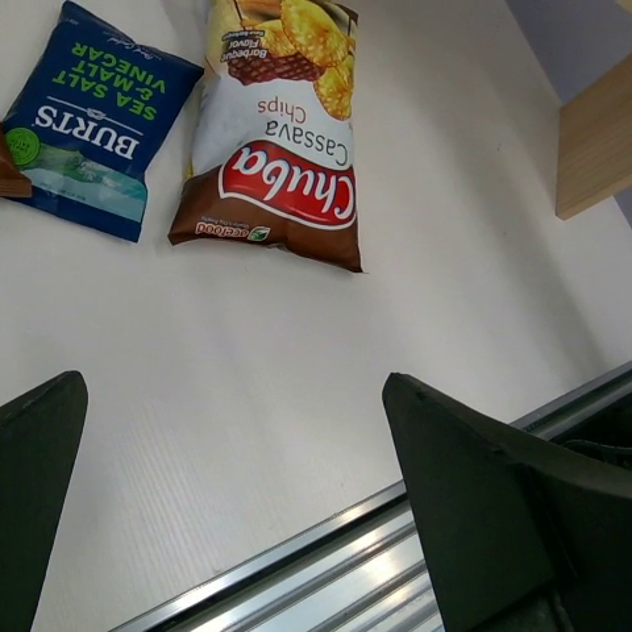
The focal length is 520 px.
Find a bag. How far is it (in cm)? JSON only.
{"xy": [95, 111], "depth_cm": 40.2}
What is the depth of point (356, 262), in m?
0.461
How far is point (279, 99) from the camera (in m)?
0.407
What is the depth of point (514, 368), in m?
0.520
